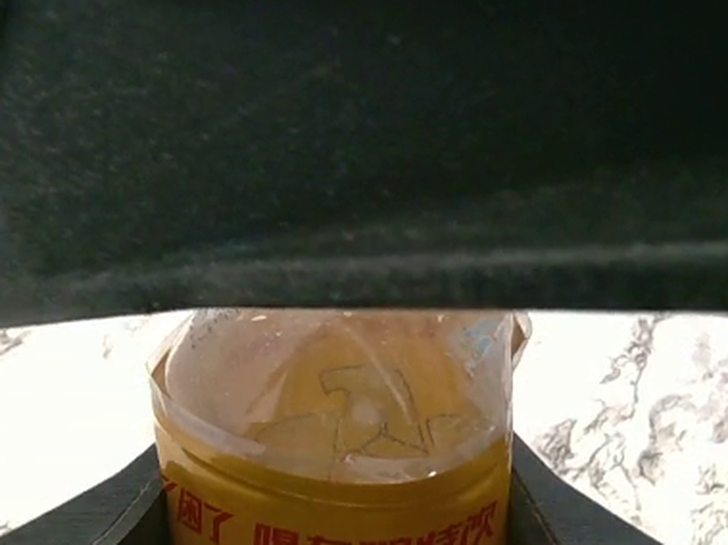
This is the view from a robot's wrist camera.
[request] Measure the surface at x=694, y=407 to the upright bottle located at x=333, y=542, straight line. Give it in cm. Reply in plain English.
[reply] I'd say 44.6 cm.
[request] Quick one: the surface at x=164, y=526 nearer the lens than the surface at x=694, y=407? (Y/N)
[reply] Y
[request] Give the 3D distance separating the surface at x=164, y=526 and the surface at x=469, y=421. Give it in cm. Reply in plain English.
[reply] It's about 4.6 cm.
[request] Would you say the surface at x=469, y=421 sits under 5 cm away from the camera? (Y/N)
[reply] N
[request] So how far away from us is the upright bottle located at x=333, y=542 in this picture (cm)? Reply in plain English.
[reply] The depth is 9.0 cm.
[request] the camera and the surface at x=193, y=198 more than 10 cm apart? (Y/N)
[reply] N
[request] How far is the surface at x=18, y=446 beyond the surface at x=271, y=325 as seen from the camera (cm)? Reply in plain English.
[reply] Roughly 29.0 cm.
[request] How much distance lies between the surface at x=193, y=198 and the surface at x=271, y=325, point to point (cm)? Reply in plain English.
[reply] 4.4 cm or so.
